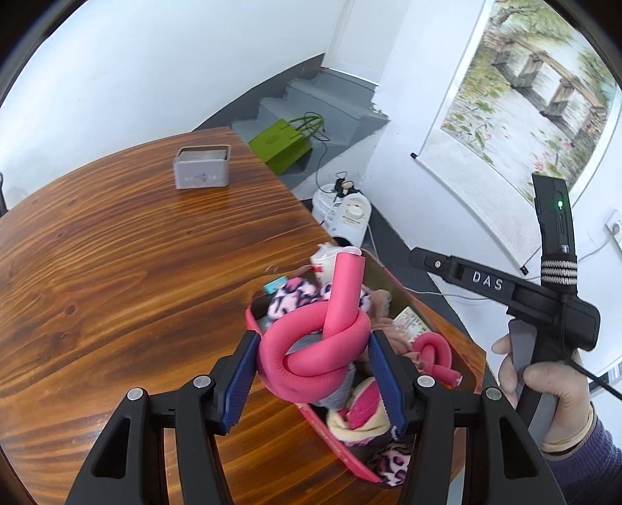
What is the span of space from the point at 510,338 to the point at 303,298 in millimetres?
175

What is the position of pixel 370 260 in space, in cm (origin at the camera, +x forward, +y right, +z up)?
(30.8, 7.2, 1.7)

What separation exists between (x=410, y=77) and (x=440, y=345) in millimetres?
1332

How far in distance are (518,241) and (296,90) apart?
1.74 meters

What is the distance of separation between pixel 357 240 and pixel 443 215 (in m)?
0.72

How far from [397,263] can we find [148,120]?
1992mm

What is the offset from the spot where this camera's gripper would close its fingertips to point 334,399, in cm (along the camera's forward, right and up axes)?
(3.4, 1.5, -6.1)

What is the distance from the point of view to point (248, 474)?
0.17 metres

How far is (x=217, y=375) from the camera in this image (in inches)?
3.21

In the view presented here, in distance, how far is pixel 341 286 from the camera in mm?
117

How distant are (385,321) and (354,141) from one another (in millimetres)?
1230

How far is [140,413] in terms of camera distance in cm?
5.3

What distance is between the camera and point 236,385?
7.9cm

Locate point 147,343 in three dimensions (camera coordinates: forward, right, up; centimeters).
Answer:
(22.3, -19.7, -8.2)

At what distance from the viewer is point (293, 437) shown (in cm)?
20.5

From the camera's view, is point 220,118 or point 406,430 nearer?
point 406,430

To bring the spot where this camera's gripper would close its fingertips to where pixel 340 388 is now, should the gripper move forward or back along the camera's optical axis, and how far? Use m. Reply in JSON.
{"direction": "forward", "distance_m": 0.035}

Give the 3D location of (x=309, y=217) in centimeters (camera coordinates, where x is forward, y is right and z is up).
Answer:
(41.8, -0.9, 9.9)

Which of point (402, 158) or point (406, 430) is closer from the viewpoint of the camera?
point (406, 430)

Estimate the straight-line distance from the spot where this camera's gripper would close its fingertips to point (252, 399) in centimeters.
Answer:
14.9

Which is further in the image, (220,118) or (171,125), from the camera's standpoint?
(220,118)

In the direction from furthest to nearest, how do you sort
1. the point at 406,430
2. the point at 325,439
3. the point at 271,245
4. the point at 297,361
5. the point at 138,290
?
1. the point at 271,245
2. the point at 138,290
3. the point at 325,439
4. the point at 297,361
5. the point at 406,430

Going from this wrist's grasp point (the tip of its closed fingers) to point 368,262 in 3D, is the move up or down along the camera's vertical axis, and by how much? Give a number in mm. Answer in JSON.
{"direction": "up", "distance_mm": 49}

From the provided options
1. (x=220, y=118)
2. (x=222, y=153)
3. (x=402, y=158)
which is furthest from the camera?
(x=220, y=118)

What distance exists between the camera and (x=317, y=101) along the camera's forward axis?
126.8cm

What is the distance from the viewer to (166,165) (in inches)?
17.27

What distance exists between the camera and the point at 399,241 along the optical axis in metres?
1.31
